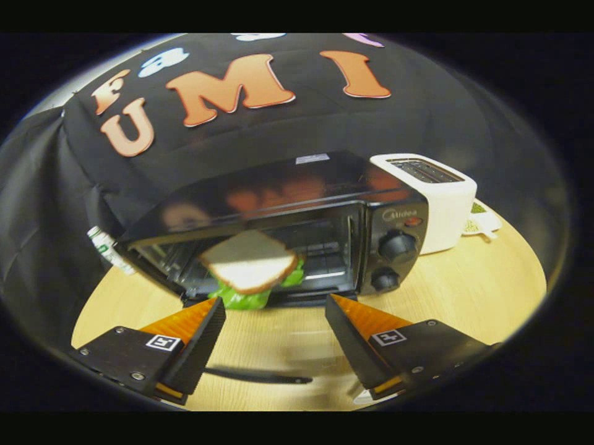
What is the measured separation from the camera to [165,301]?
33.8cm

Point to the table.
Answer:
(465, 290)

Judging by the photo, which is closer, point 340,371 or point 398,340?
point 398,340

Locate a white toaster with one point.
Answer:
[437, 198]

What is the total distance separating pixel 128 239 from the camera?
0.19 m

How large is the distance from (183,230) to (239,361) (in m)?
0.21

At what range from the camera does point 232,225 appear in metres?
0.17

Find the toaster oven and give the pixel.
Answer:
(279,228)

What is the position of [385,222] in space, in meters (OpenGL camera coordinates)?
(0.076, 0.000, -0.162)

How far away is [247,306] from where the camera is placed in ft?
0.71

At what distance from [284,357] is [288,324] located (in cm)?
6.0

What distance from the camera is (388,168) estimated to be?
328 mm

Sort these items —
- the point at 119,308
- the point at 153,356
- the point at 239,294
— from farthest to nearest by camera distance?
the point at 119,308 → the point at 239,294 → the point at 153,356

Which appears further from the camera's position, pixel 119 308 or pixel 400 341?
pixel 119 308

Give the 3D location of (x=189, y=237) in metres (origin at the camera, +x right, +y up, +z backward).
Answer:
(-0.105, -0.017, -0.180)

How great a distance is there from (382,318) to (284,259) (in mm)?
151

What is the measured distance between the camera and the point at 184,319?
9.6 cm

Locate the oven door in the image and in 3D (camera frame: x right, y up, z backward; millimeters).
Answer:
(267, 374), at (-29, -220, -184)

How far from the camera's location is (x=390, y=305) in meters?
0.24

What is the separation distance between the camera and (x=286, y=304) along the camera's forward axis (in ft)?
0.87
